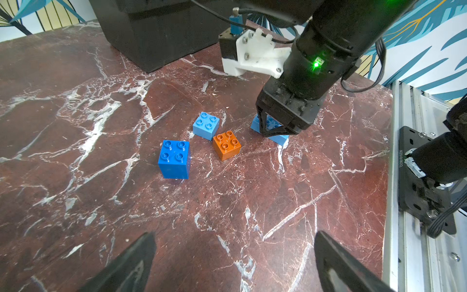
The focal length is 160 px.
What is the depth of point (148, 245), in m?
0.089
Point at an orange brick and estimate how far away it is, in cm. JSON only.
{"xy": [226, 144], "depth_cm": 23.8}
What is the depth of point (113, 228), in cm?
18.0
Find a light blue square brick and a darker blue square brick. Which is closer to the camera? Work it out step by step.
Light blue square brick: at (206, 124), depth: about 25.1 cm
Darker blue square brick: at (174, 159), depth: about 19.4 cm
Depths: 19.4 < 25.1
Answer: darker blue square brick
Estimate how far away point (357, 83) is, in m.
0.440
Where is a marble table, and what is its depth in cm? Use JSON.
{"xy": [76, 106], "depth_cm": 25.7}
